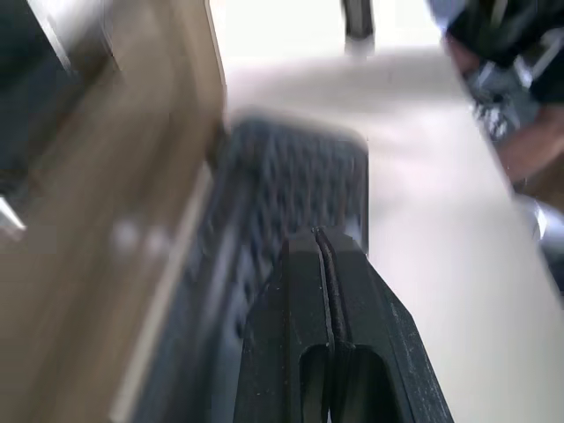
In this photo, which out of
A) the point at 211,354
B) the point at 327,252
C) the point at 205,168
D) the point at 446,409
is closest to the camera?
the point at 446,409

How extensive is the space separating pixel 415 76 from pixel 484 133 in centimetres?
7.4

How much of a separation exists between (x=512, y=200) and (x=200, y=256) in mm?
206

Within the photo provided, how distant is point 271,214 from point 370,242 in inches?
2.33

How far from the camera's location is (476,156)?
0.249m

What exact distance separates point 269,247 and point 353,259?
90 mm

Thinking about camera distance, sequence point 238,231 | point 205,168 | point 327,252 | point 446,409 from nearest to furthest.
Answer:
point 446,409
point 327,252
point 238,231
point 205,168

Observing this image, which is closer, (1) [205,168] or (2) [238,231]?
(2) [238,231]

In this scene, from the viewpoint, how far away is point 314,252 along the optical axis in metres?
0.076

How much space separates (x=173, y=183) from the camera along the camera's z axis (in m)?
0.174

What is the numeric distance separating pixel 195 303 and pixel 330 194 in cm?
8.8

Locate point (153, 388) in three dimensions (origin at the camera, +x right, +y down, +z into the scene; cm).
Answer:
(-4.7, 6.5, 12.6)

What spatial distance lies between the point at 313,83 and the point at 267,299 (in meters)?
0.227

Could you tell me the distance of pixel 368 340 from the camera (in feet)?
0.189

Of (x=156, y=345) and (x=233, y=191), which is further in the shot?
(x=233, y=191)

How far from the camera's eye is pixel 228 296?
145 millimetres

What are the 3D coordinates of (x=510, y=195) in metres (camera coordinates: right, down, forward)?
(0.153, -0.011, 0.233)

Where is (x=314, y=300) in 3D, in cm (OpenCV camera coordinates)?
(0.6, 1.6, 6.4)

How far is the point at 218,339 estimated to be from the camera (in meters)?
0.136

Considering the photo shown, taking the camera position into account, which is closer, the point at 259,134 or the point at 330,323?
the point at 330,323

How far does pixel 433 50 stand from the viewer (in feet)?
1.053

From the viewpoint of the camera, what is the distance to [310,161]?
195 mm

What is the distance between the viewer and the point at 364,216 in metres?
0.184
